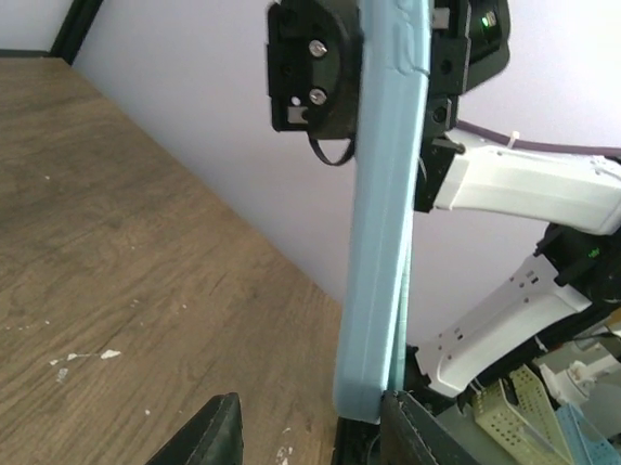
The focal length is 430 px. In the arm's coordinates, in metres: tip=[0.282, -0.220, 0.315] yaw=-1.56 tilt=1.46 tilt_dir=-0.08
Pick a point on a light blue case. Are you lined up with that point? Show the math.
Light blue case: at (371, 354)
Going straight down, the gripper lands: below the image
Offset right in the image ≈ 0.003 m
Offset up in the image ≈ 0.009 m
Image right, in the arm's axes = (cos(yaw), sin(yaw)) = (cos(-1.56), sin(-1.56)) = (0.011, -1.000)
Image up, in the arm's axes = (-sin(yaw), cos(yaw)) = (1.000, 0.011)
Move = offset right * image right + offset up * image up = 0.003 * (0.011, -1.000) + 0.009 * (1.000, 0.011) = (0.009, -0.003) m
New position = tip + move = (0.282, -0.220) + (0.009, -0.003) = (0.291, -0.223) m
Distance to move = sqrt(0.009^2 + (-0.003)^2) = 0.009 m
Lined up (within 0.02 m)? 0.009 < 0.02, so yes
